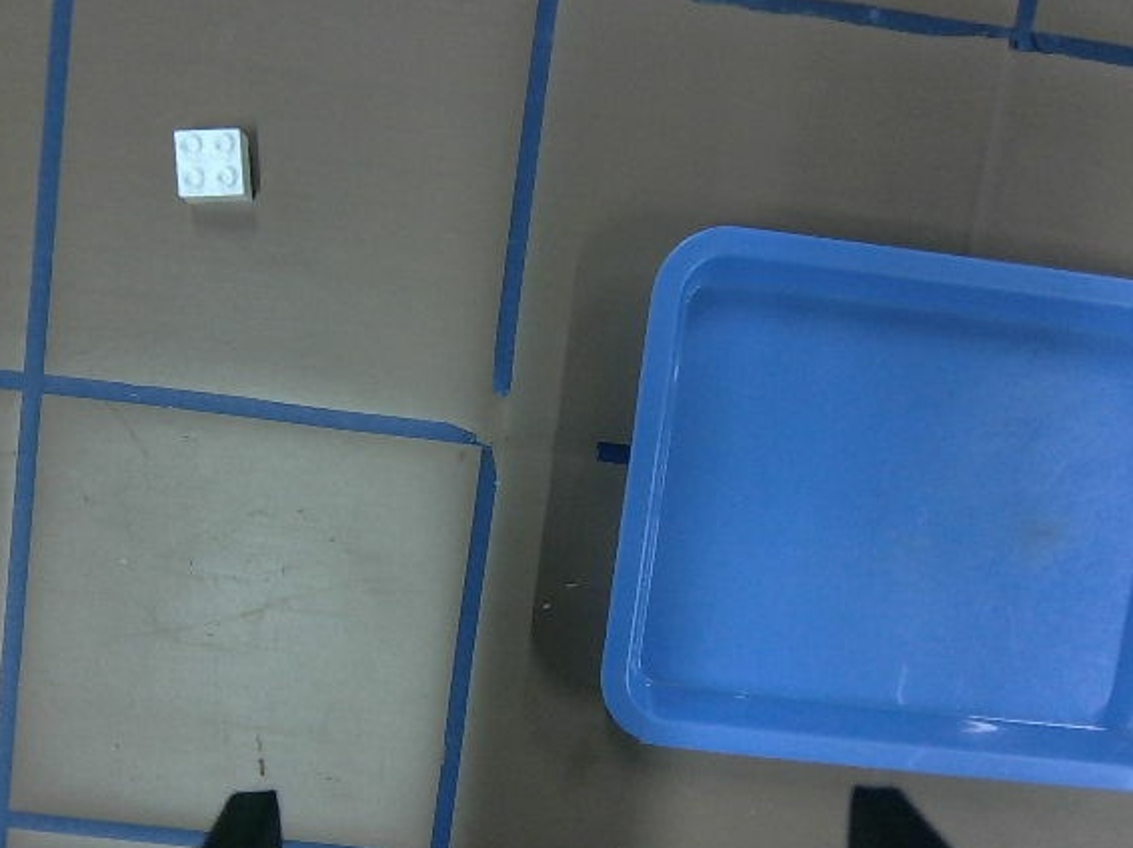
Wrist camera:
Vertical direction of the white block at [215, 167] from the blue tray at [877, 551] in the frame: up
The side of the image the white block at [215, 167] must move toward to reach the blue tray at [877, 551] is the right.
